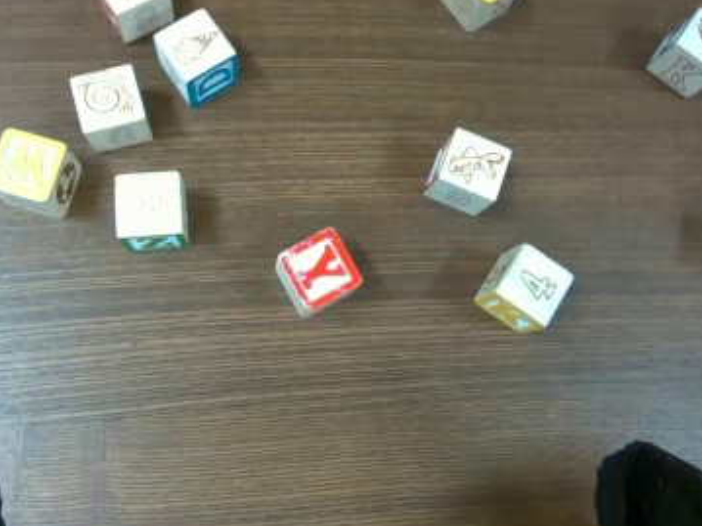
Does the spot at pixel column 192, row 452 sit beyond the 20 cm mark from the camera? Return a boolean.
True
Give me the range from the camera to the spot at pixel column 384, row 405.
I'd estimate 31.3 cm.
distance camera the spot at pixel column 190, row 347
About 30.5 cm.
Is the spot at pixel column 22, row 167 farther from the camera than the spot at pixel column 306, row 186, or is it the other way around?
It would be the spot at pixel column 306, row 186.
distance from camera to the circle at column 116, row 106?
29.2 cm.
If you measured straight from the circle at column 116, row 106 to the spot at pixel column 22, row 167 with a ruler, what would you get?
Best guess: 5.1 cm.
